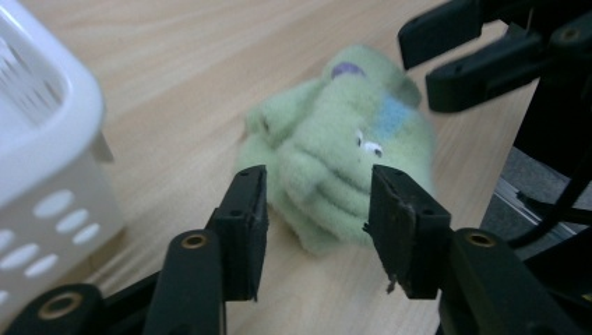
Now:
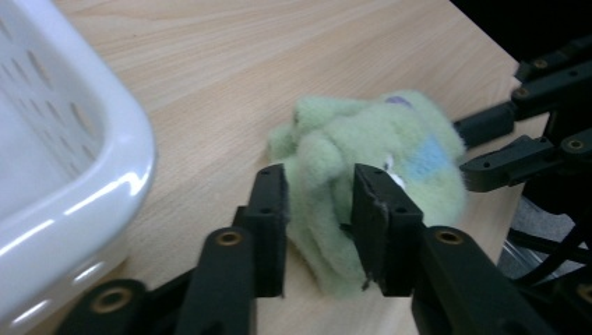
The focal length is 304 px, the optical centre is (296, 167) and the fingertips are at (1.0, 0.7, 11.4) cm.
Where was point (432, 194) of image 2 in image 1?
[406, 144]
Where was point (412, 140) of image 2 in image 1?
[371, 108]
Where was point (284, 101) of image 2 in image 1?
[261, 84]
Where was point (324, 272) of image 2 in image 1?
[305, 228]
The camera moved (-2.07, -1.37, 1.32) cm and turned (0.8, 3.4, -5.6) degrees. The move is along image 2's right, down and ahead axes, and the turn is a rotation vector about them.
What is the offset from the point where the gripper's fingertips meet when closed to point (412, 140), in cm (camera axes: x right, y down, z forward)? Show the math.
Same point in image 1: (371, 108)
Lens distortion: small
Corrected for the turn = (371, 108) rotated by (-0.8, -3.4, 5.6) degrees = (357, 120)
Shift in x = 357 - 412 = -55 px
Pixels from centre = 357 - 296 = 61 px
Depth = (focal length × move right - pixels from centre × move ahead) / shift = (304 × (-2.07) - 61 × 1.32) / (-55) = (-629.28 - 80.52) / (-55) = -709.8 / (-55) = 12.9 cm
Right of the camera = (x - centre x) × depth / focal length = (412 - 296) × 12.9 / 304 = 4.9 cm
Down from the camera = (y - centre y) × depth / focal length = (140 - 167) × 12.9 / 304 = -1.1 cm
Offset = (right, down, depth) - fingertips = (4.9, -1.1, 12.9) - (1.0, 0.7, 11.4) = (3.9, -1.8, 1.5) cm
Is that point where the fingertips would close? no
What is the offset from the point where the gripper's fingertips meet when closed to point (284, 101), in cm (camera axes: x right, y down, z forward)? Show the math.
Same point in image 1: (261, 84)
Lens distortion: small
Corrected for the turn = (261, 84) rotated by (-0.8, -3.4, 5.6) degrees = (251, 84)
Shift in x = 251 - 284 = -33 px
Pixels from centre = 251 - 296 = -45 px
Depth = (focal length × move right - pixels from centre × move ahead) / shift = (304 × (-2.07) - (-45) × 1.32) / (-33) = (-629.28 - (-59.4)) / (-33) = -569.88 / (-33) = 17.3 cm
Right of the camera = (x - centre x) × depth / focal length = (284 - 296) × 17.3 / 304 = -0.7 cm
Down from the camera = (y - centre y) × depth / focal length = (101 - 167) × 17.3 / 304 = -3.8 cm
Offset = (right, down, depth) - fingertips = (-0.7, -3.8, 17.3) - (1.0, 0.7, 11.4) = (-1.7, -4.5, 5.9) cm
Is that point where the fingertips would close? no
